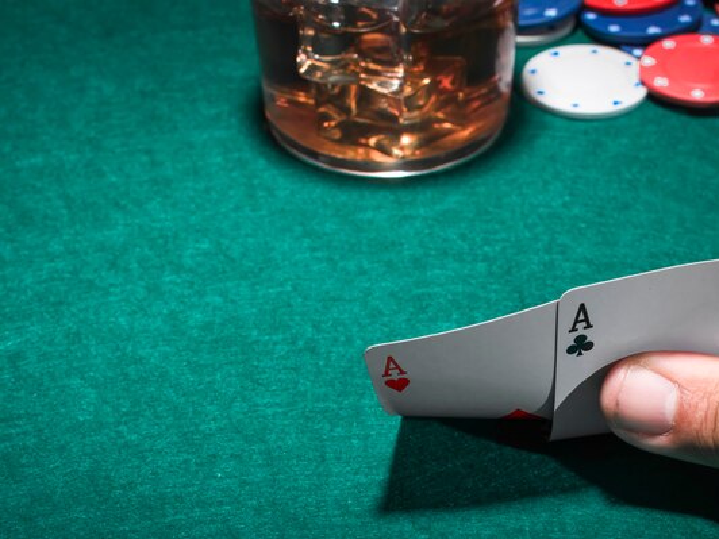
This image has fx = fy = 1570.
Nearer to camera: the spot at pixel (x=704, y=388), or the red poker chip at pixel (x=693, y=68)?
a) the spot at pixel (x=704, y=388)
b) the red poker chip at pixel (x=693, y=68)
a) the spot at pixel (x=704, y=388)
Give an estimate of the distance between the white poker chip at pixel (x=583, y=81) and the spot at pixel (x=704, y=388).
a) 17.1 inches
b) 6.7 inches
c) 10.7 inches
b) 6.7 inches
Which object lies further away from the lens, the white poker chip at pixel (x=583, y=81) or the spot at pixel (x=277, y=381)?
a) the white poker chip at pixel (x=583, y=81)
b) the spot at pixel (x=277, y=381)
a) the white poker chip at pixel (x=583, y=81)
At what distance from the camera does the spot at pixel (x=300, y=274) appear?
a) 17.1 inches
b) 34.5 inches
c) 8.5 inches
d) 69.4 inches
a) 17.1 inches
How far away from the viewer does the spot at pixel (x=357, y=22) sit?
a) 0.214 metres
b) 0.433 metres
b) 0.433 metres
